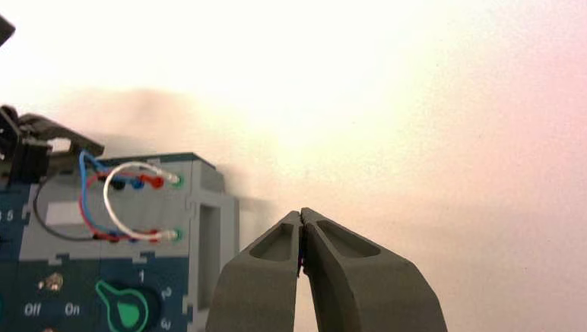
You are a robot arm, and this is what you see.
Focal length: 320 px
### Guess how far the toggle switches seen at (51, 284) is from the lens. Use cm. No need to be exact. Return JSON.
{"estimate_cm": 33}

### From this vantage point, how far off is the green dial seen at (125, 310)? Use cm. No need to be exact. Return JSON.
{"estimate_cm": 31}

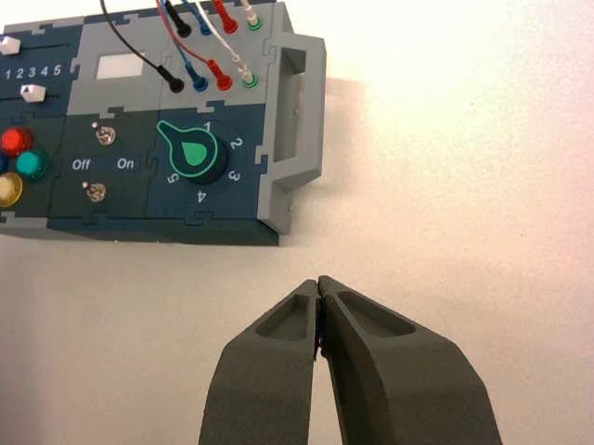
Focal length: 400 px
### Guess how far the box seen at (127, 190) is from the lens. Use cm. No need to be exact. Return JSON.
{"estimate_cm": 34}

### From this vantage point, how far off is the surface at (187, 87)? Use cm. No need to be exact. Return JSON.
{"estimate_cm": 35}

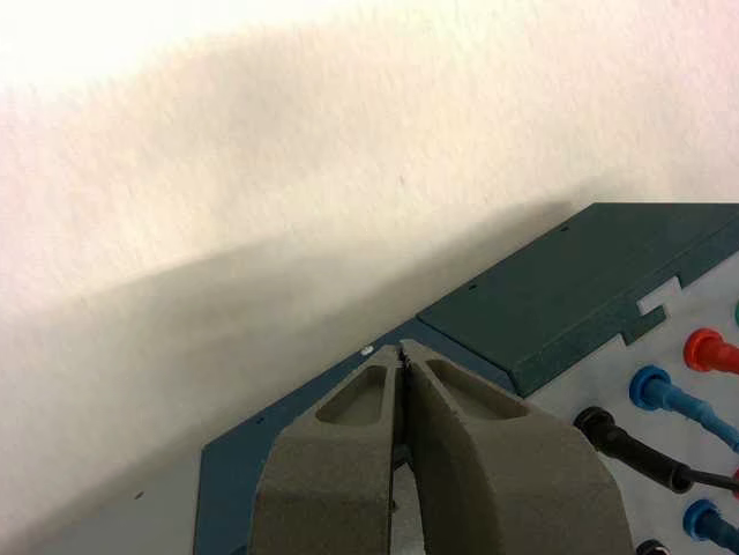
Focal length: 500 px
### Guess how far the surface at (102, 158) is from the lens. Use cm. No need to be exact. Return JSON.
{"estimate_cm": 18}

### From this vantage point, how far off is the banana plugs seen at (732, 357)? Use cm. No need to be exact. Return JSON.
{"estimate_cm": 14}

